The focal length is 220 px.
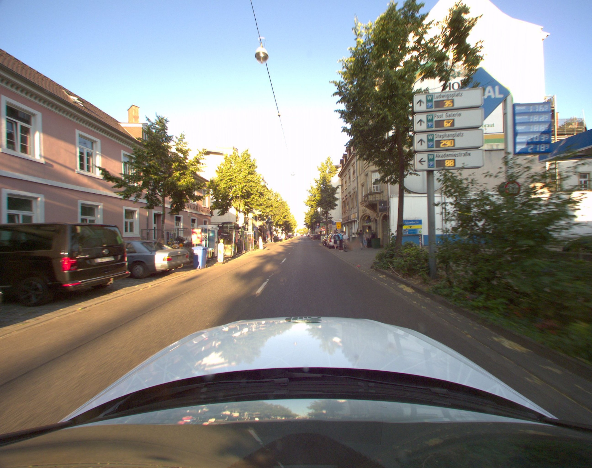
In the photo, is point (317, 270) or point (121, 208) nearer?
point (317, 270)

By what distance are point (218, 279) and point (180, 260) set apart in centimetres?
247

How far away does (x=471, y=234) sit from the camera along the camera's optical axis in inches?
176

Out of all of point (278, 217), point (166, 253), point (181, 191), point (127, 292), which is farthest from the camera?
point (278, 217)

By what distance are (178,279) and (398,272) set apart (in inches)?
310

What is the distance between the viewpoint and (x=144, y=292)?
626 cm

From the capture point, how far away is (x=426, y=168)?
6.38 m

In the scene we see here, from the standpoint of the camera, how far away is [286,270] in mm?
9461

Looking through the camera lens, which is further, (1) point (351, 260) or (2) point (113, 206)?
(2) point (113, 206)

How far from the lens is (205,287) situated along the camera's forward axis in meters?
6.64

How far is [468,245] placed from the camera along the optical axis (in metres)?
4.38

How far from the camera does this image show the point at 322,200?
33358mm

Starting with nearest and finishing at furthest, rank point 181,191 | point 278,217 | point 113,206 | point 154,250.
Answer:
point 154,250 → point 181,191 → point 113,206 → point 278,217

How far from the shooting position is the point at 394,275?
23.1ft

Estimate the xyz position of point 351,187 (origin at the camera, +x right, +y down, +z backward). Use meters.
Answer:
(7.51, -6.54, -32.16)

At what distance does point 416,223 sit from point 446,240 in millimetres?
14354

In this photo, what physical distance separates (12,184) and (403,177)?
674 inches

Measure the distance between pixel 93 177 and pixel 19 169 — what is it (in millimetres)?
3465

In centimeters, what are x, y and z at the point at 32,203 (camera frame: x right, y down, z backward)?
(-1266, -139, -1049)

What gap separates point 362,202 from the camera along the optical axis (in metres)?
26.4

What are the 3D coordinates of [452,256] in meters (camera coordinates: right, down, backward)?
(3.23, 0.50, -4.69)

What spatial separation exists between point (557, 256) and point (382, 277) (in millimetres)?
4450

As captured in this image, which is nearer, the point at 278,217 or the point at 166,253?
the point at 166,253
